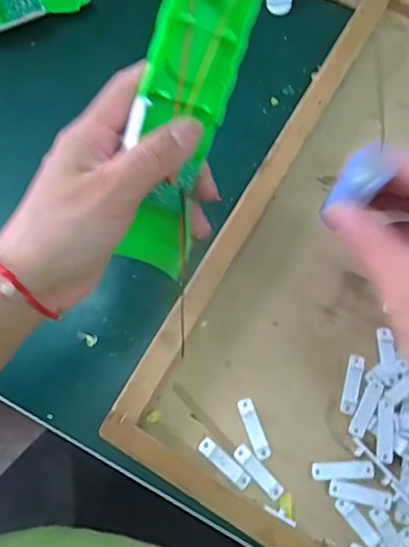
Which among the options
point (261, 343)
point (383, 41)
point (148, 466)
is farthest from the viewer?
point (383, 41)

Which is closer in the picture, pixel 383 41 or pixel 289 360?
pixel 289 360

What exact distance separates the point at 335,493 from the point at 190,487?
0.088 meters

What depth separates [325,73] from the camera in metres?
0.399

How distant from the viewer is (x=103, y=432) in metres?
0.336

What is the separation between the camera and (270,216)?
379mm

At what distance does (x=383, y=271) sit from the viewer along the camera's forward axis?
0.790 feet

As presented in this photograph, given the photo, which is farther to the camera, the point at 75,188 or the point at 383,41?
the point at 383,41

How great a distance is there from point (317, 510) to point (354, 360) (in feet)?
0.316

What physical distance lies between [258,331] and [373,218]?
0.142m

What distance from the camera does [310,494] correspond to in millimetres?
338

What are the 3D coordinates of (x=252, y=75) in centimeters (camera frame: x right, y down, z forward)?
(3.8, -15.6, 41.9)

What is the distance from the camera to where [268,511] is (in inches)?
12.85

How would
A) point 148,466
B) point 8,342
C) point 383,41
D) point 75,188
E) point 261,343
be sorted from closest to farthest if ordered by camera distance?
point 75,188, point 8,342, point 148,466, point 261,343, point 383,41

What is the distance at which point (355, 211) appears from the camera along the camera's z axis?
251mm

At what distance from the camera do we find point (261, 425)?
0.347m

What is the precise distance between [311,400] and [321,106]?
0.688ft

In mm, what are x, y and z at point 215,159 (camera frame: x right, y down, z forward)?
(8, -86, 401)

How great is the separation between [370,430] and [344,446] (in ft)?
0.064

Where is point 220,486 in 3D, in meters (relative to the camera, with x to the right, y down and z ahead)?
(0.010, 0.127, 0.327)

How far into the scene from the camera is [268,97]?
0.418 m

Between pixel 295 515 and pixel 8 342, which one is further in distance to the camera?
pixel 295 515

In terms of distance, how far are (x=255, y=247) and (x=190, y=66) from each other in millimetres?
150
